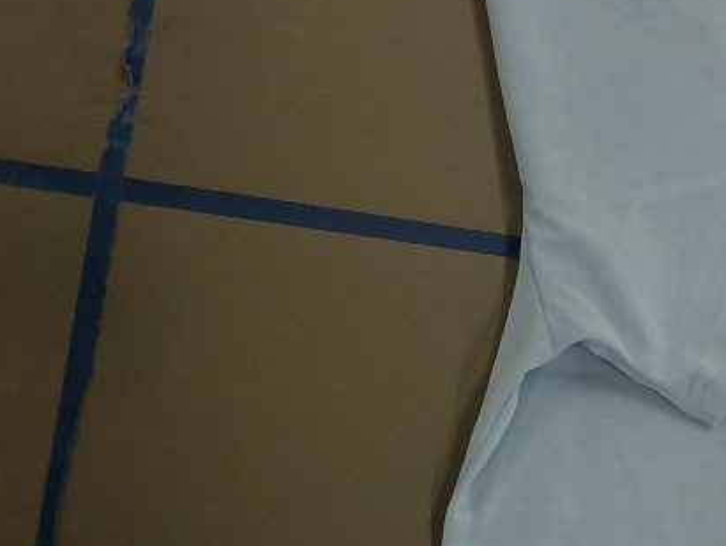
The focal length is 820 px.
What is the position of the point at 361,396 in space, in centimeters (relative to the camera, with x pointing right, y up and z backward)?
(-0.1, -4.9, -32.5)

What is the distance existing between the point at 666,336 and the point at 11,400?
0.264m

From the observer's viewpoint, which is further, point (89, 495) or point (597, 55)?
point (597, 55)

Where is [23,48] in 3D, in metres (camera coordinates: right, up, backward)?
(-0.134, 0.088, -0.330)

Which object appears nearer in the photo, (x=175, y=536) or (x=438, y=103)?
(x=175, y=536)

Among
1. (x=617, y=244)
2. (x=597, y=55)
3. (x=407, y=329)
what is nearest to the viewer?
(x=407, y=329)

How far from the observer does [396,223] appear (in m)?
0.345

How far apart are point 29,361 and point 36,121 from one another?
0.094 meters

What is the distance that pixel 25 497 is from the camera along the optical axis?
291mm

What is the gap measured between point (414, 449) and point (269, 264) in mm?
94

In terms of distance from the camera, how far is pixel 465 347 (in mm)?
339

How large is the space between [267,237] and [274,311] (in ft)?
0.100

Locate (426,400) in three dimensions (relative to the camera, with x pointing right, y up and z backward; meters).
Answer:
(0.026, -0.051, -0.330)

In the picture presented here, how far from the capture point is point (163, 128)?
33.4 cm

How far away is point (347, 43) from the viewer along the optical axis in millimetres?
361

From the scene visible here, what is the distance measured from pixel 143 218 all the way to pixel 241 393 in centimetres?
7.8

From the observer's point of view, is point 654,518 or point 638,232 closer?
point 654,518

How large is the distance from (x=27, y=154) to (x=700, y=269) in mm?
288

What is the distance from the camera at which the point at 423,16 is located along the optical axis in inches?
14.65

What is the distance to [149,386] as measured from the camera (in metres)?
0.309

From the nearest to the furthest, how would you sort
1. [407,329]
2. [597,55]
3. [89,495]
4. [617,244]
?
1. [89,495]
2. [407,329]
3. [617,244]
4. [597,55]

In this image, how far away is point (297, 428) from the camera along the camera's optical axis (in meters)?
0.316

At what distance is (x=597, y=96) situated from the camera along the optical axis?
0.381m
